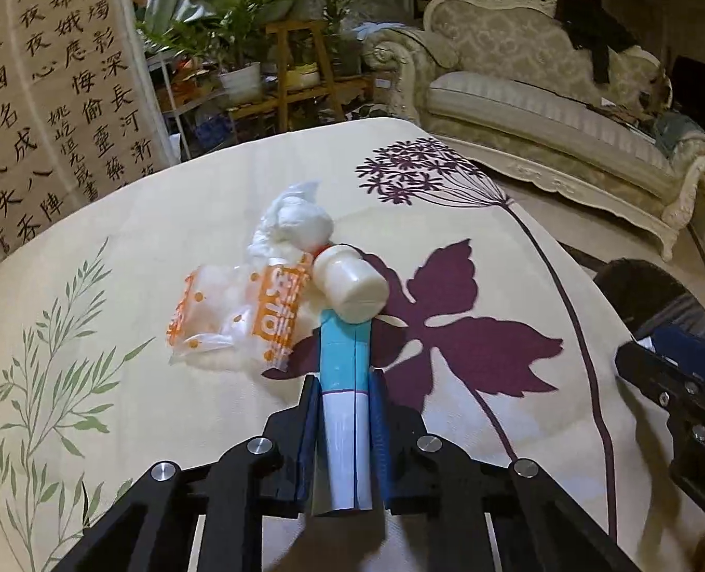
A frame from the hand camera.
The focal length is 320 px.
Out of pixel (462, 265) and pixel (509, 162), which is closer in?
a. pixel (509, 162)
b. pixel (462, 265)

b.

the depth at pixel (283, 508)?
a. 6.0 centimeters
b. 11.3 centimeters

a.

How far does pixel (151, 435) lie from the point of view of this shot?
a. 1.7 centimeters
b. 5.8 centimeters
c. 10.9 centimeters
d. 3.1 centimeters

c.

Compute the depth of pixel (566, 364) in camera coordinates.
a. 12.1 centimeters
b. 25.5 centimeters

a.

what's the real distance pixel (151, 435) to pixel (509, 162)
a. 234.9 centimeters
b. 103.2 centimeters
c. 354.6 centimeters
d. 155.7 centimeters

d.

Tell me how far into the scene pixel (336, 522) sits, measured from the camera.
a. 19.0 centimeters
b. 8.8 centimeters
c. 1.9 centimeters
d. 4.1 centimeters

b.

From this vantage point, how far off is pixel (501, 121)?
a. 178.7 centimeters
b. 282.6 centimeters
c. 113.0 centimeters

c.

